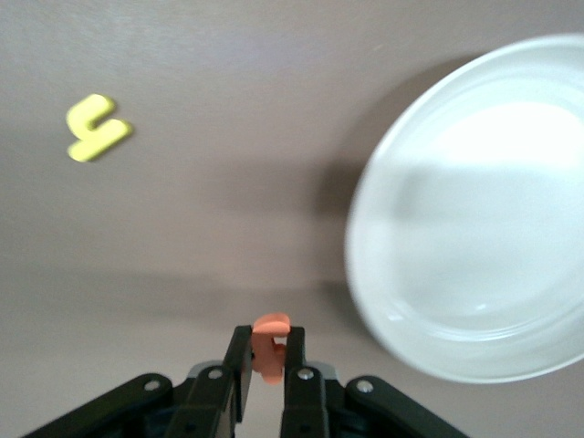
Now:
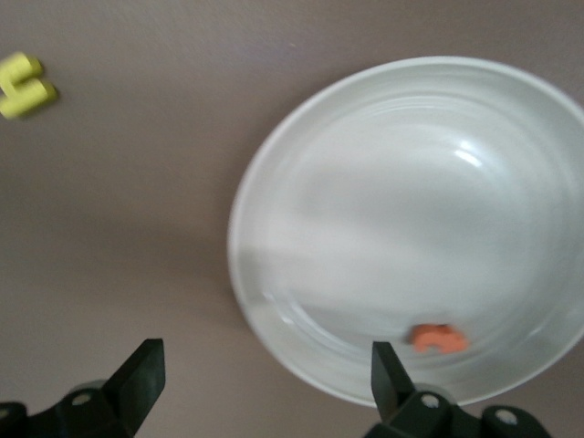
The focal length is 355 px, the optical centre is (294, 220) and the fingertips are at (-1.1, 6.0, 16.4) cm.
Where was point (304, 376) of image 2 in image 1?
[430, 369]
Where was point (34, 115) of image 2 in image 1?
[107, 154]
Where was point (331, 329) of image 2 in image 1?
[437, 319]
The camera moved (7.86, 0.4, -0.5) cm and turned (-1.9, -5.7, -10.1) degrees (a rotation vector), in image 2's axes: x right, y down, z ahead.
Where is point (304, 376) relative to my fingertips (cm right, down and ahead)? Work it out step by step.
In image 1: (430, 369)
Lens distortion: small
With the camera's turn undone = (430, 369) rotated by (1.9, 5.7, 10.1) degrees = (441, 386)
Shift in x = 441 − 304 = 137 px
Pixels from centre = 441 − 294 = 147 px
Depth = (focal length × move right − pixels from centre × move ahead) / shift = (355 × 7.86 − 147 × (-0.5)) / 137 = (2790.3 − (-73.5)) / 137 = 2863.8 / 137 = 20.9 cm
Right of the camera = (x − centre x) × depth / focal length = (304 − 294) × 20.9 / 355 = 0.6 cm
Down from the camera = (y − centre y) × depth / focal length = (376 − 220) × 20.9 / 355 = 9.2 cm
Offset = (right, down, depth) − fingertips = (0.6, 9.2, 20.9) − (-1.1, 6.0, 16.4) = (1.7, 3.2, 4.5) cm
Between the fingers? no
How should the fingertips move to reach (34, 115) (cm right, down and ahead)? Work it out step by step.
In image 1: (107, 154)
Lens distortion: small
With the camera's turn undone = (107, 154) rotated by (1.9, 5.7, 10.1) degrees = (163, 117)
Shift in x = 163 − 34 = 129 px
Pixels from centre = 163 − 294 = -131 px
Depth = (focal length × move right − pixels from centre × move ahead) / shift = (355 × 7.86 − (-131) × (-0.5)) / 129 = (2790.3 − 65.5) / 129 = 2724.8 / 129 = 21.1 cm
Right of the camera ≈ -15.7 cm
Down from the camera ≈ -6.3 cm
Offset = (right, down, depth) − fingertips = (-15.7, -6.3, 21.1) − (-1.1, 6.0, 16.4) = (-14.6, -12.3, 4.7) cm
Between the fingers? no
